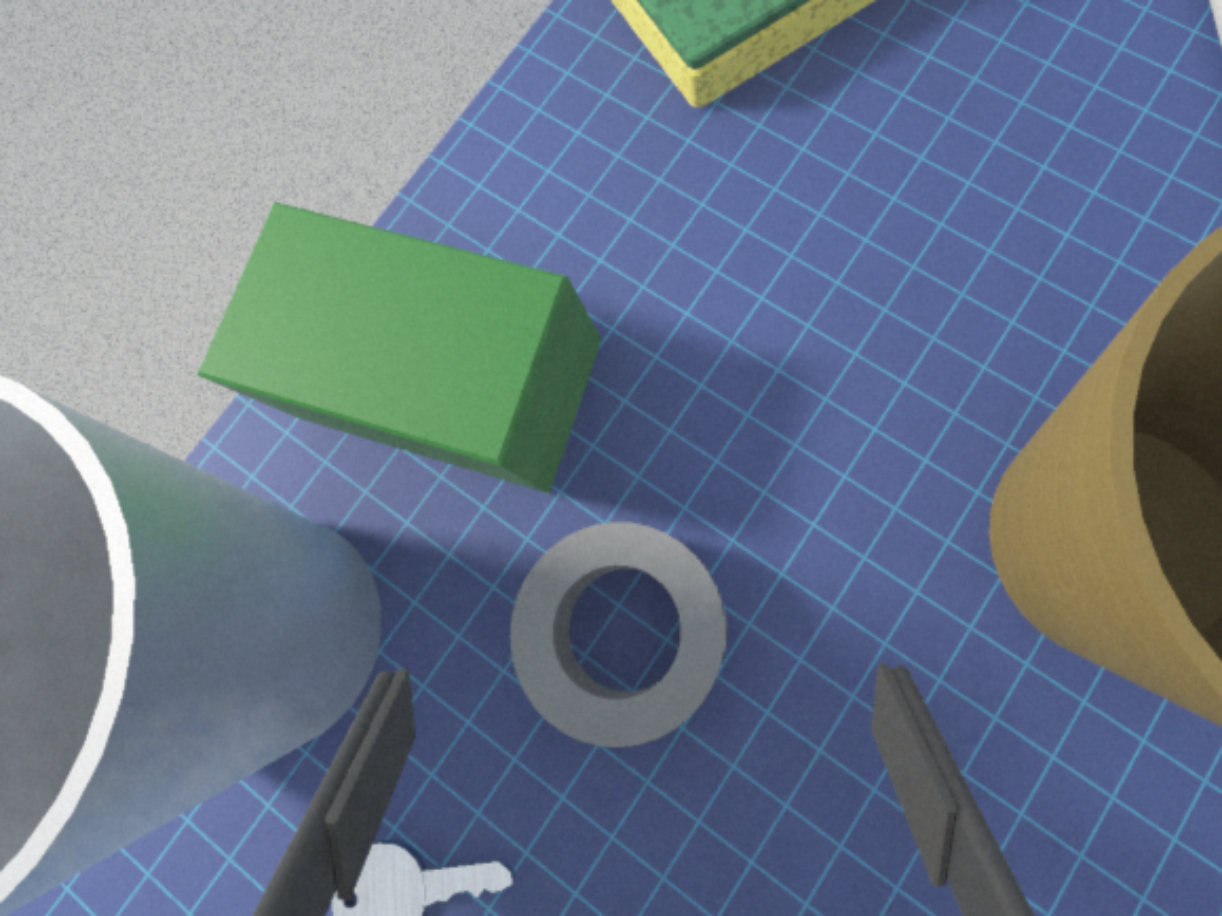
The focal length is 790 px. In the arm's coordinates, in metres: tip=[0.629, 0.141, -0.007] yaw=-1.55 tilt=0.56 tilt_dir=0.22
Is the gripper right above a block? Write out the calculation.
Block: pixel (408, 345)
Where the gripper would land: (680, 667)
Gap right in the picture ~ -0.061 m
Gap up in the picture ~ 0.074 m
Picture right, in the arm's axes = (cos(yaw), sin(yaw)) = (cos(-1.55), sin(-1.55)) = (0.021, -1.000)
Picture up, in the arm's axes = (-sin(yaw), cos(yaw)) = (1.000, 0.021)
Move = gap right * picture right + gap up * picture up = -0.061 * (0.021, -1.000) + 0.074 * (1.000, 0.021) = (0.073, 0.063) m
Target = tip + move = (0.629, 0.141) + (0.073, 0.063) = (0.702, 0.204) m
Length of the move = sqrt(0.073**2 + 0.063**2) = 0.096 m
Lined up (within 0.02 m)? 0.096 >= 0.02, so no
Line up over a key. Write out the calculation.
Key: pixel (414, 883)
Where the gripper would land: (680, 667)
Gap right in the picture ~ -0.068 m
Gap up in the picture ~ -0.053 m
Picture right, in the arm's axes = (cos(yaw), sin(yaw)) = (cos(-1.55), sin(-1.55)) = (0.021, -1.000)
Picture up, in the arm's axes = (-sin(yaw), cos(yaw)) = (1.000, 0.021)
Move = gap right * picture right + gap up * picture up = -0.068 * (0.021, -1.000) + (-0.053) * (1.000, 0.021) = (-0.054, 0.067) m
Target = tip + move = (0.629, 0.141) + (-0.054, 0.067) = (0.575, 0.208) m
Length of the move = sqrt((-0.054)**2 + 0.067**2) = 0.086 m
Lined up before the move (within 0.02 m)? 0.086 >= 0.02, so no
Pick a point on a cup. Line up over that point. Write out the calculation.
Cup: pixel (191, 640)
Where the gripper would land: (680, 667)
Gap right in the picture ~ -0.073 m
Gap up in the picture ~ 0.010 m
Picture right, in the arm's axes = (cos(yaw), sin(yaw)) = (cos(-1.55), sin(-1.55)) = (0.021, -1.000)
Picture up, in the arm's axes = (-sin(yaw), cos(yaw)) = (1.000, 0.021)
Move = gap right * picture right + gap up * picture up = -0.073 * (0.021, -1.000) + 0.010 * (1.000, 0.021) = (0.008, 0.073) m
Target = tip + move = (0.629, 0.141) + (0.008, 0.073) = (0.637, 0.214) m
Length of the move = sqrt(0.008**2 + 0.073**2) = 0.073 m
Lined up before the move (within 0.02 m)? 0.073 >= 0.02, so no
